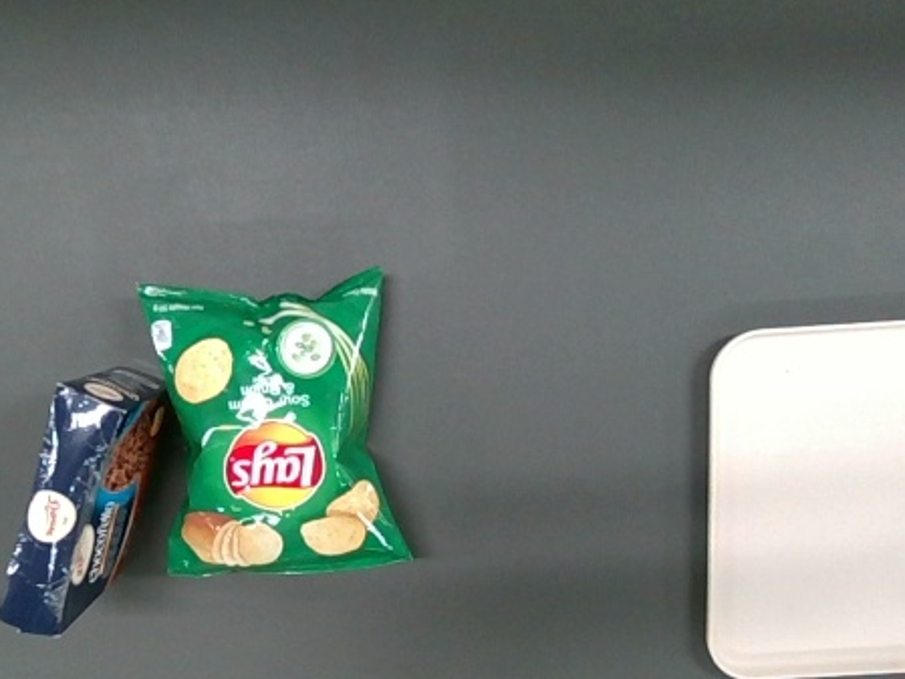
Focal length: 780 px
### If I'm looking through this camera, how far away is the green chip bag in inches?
Roughly 19.4 inches from the viewpoint.

